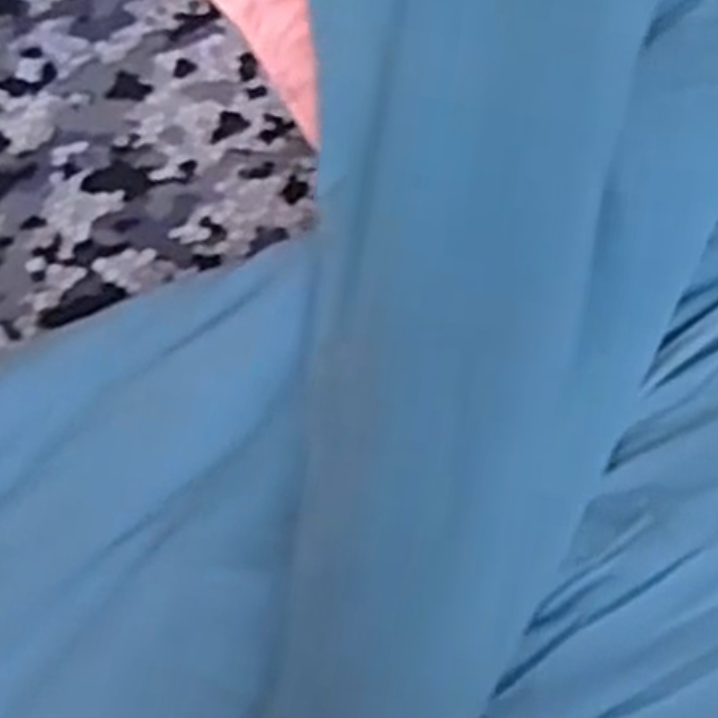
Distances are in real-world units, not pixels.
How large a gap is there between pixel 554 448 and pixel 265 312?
0.23 meters

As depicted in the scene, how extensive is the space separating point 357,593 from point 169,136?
533 millimetres

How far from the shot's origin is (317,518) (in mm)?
718

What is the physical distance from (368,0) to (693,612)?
0.51 metres

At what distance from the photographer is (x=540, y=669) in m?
0.69

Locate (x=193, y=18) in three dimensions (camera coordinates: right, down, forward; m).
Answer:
(-0.159, -0.332, 1.141)

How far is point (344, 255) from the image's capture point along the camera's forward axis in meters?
0.81

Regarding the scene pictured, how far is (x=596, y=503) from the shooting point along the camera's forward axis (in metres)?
0.73

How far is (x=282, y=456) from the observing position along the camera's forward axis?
2.478 ft

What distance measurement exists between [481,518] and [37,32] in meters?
0.72

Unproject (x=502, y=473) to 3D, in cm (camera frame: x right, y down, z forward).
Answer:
(9.0, 7.0, 72.4)

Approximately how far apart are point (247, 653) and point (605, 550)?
0.727ft

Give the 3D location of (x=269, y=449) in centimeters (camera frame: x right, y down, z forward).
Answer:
(-5.4, 5.7, 76.5)

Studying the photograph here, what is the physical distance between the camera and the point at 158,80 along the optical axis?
1100 millimetres

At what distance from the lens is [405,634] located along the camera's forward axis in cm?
67.3

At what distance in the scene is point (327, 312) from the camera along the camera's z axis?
0.80m

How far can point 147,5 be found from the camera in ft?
3.79

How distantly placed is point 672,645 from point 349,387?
0.25m
